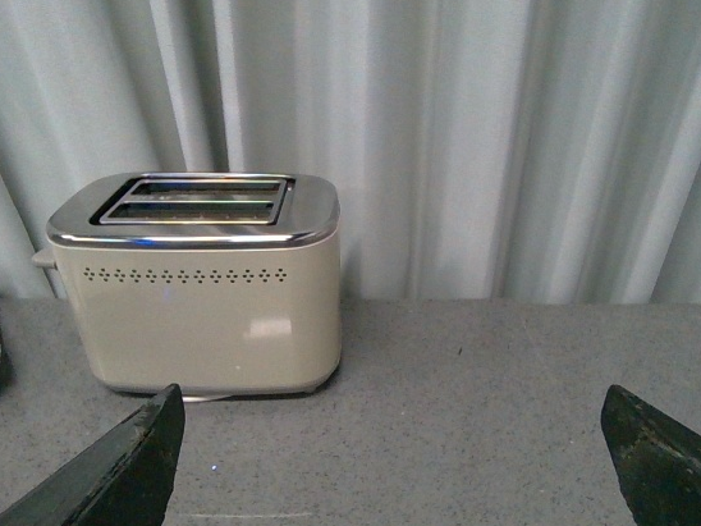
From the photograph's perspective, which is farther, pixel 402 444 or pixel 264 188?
pixel 264 188

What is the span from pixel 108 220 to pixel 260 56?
0.839 ft

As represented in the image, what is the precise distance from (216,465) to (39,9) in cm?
46.3

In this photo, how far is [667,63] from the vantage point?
547mm

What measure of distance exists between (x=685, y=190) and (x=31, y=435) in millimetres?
721

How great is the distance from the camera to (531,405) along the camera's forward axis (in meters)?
0.49

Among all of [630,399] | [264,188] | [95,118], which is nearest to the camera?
[630,399]

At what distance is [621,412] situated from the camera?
93 millimetres

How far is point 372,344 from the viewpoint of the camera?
1.884 feet

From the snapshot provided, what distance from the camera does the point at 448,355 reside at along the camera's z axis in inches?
22.02

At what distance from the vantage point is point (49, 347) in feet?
1.85

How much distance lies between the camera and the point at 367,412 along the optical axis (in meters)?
0.48

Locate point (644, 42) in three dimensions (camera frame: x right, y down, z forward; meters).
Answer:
(0.295, -0.221, 0.524)

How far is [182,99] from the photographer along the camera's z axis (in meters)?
0.55

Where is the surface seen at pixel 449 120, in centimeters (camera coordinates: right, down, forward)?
(11.2, -16.1, 58.8)

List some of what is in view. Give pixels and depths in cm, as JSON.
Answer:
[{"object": "toaster", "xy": [206, 284], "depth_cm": 41.7}]

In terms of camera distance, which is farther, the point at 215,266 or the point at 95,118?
the point at 95,118

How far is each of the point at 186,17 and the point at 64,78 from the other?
0.14 m
